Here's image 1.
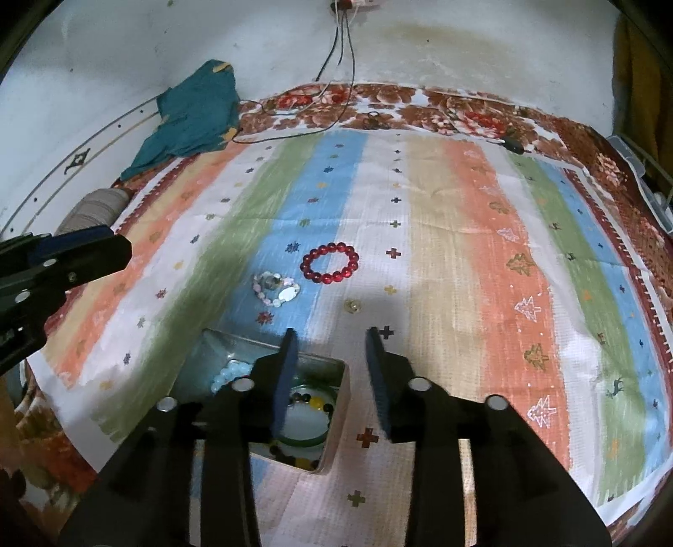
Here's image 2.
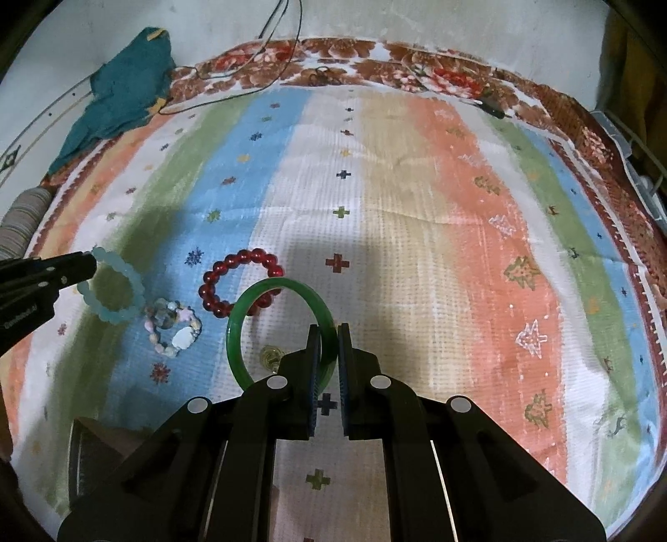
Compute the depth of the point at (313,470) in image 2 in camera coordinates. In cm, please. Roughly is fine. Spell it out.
fourteen centimetres
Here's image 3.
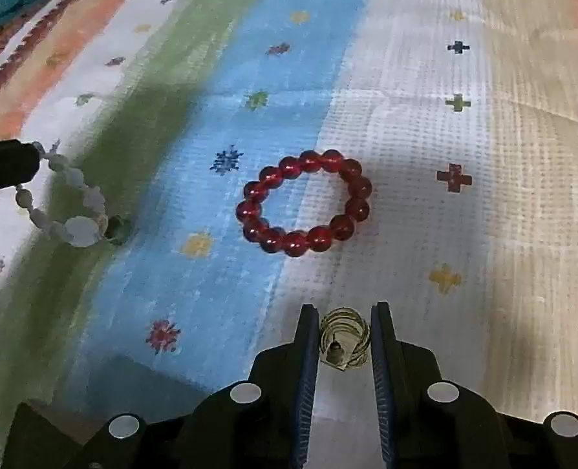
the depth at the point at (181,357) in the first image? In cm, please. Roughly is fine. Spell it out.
twenty-six centimetres
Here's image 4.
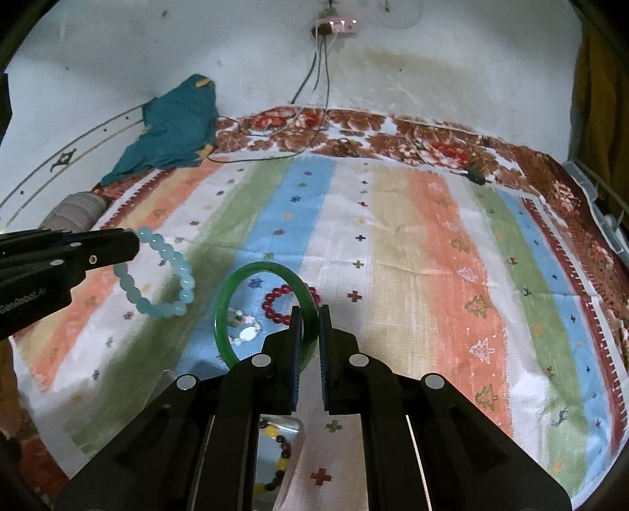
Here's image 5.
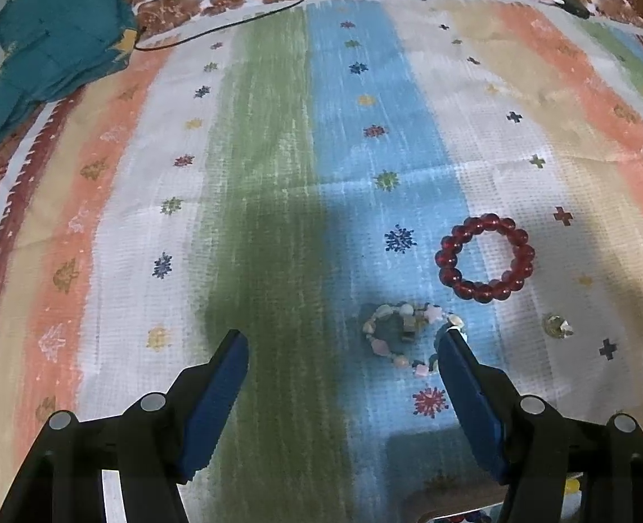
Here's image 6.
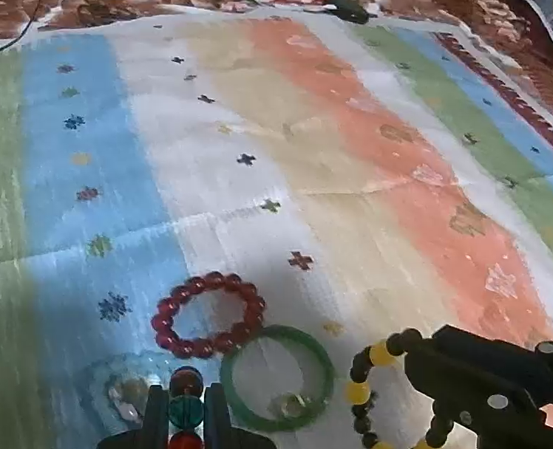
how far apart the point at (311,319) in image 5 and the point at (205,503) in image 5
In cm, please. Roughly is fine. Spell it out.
fifteen centimetres
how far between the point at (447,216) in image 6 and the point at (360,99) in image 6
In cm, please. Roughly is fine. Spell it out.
twenty centimetres
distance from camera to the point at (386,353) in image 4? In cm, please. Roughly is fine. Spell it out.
twenty-six centimetres
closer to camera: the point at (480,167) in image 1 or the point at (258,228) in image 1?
the point at (258,228) in image 1
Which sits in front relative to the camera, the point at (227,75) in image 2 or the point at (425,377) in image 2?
the point at (425,377) in image 2
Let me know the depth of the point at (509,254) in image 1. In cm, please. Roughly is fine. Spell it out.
thirty-two centimetres
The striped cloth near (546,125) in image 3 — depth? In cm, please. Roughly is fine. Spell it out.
twenty centimetres
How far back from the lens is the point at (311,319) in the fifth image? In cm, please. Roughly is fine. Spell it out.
twenty-three centimetres
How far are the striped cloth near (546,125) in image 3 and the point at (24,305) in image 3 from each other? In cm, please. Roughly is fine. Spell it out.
thirty-seven centimetres
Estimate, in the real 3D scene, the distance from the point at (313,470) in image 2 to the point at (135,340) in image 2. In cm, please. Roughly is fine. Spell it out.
nineteen centimetres
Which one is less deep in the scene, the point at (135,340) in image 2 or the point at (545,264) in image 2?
the point at (135,340) in image 2
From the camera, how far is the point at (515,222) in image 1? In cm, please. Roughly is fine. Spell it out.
thirty-six centimetres
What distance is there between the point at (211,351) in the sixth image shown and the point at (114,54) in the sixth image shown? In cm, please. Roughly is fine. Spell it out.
forty-three centimetres
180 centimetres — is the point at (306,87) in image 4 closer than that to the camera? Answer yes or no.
yes
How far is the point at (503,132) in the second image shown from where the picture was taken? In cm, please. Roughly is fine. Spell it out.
thirty-nine centimetres
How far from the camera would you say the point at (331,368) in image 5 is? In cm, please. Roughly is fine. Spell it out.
twenty-one centimetres
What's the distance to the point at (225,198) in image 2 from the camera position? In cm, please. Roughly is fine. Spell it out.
twenty-seven centimetres
